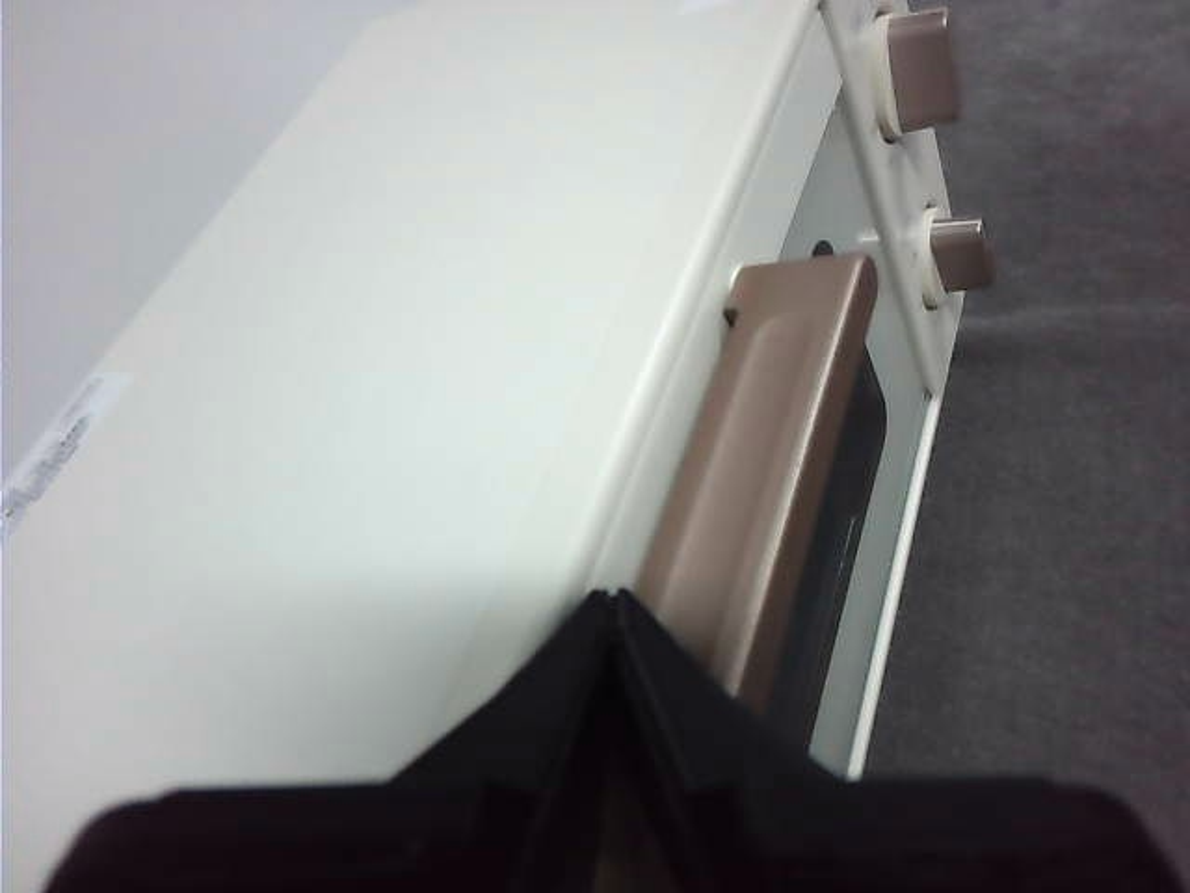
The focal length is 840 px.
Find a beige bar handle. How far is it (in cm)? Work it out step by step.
Position in the image: (720, 575)
Opposite edges: (688, 448), (824, 486)
Span in pixels = √((824 - 688)² + (486 - 448)²) = 141 px
Real span ≈ 2.5 cm
Distance from the camera = focal length · real span / span in pixels = 840 · 2.5 / 141 = 14.9 cm
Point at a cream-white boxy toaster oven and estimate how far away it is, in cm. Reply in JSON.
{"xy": [577, 302], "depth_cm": 17.2}
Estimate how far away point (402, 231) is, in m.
0.219
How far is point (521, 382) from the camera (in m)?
0.166
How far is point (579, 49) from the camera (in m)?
0.231
